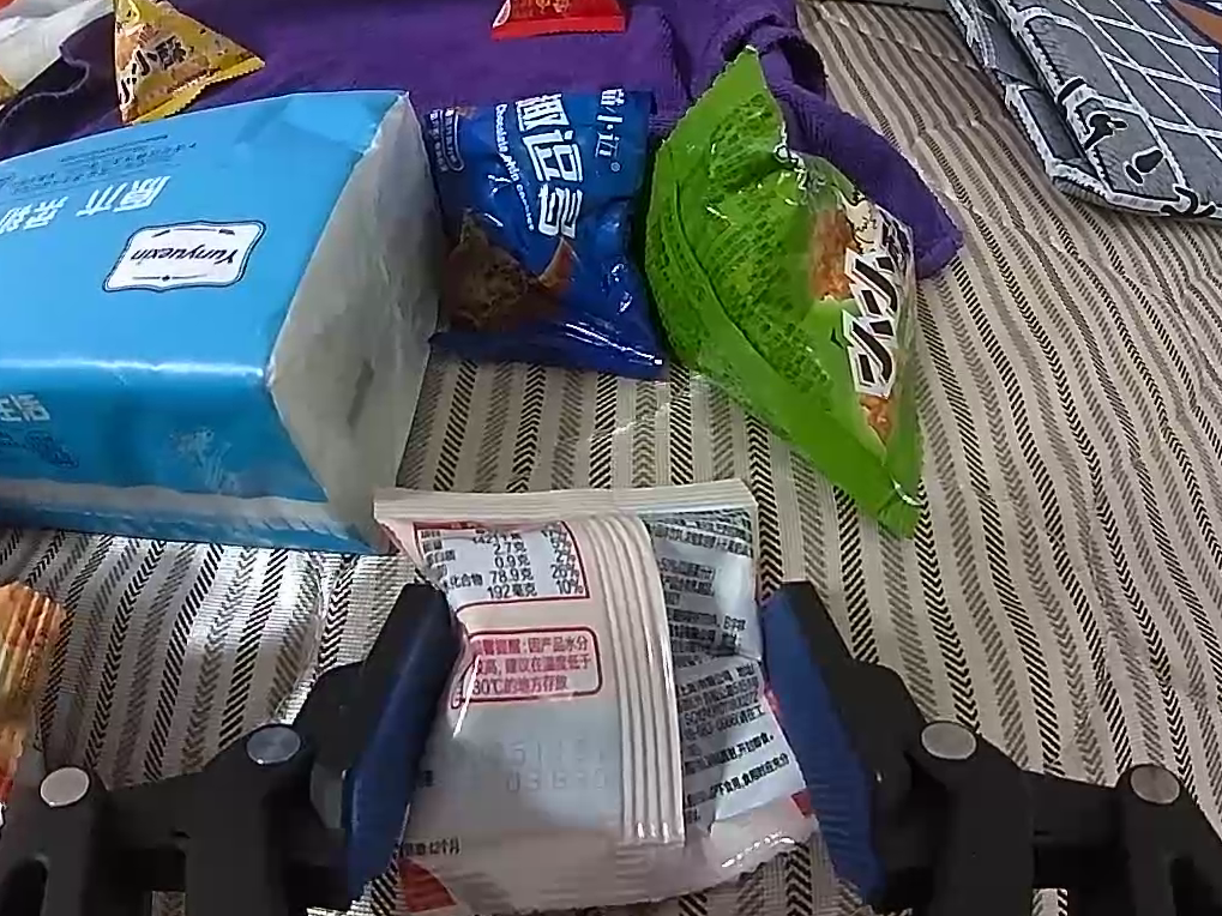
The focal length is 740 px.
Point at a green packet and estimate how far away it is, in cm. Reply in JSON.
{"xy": [780, 277], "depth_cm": 12.7}
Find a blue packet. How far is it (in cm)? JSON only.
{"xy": [540, 179], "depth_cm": 14.6}
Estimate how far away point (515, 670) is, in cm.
10.0
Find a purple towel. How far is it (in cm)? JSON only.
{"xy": [399, 17], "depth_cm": 29.8}
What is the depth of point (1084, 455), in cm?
14.3
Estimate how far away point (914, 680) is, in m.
0.114
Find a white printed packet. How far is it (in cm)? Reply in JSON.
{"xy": [587, 601], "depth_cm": 10.7}
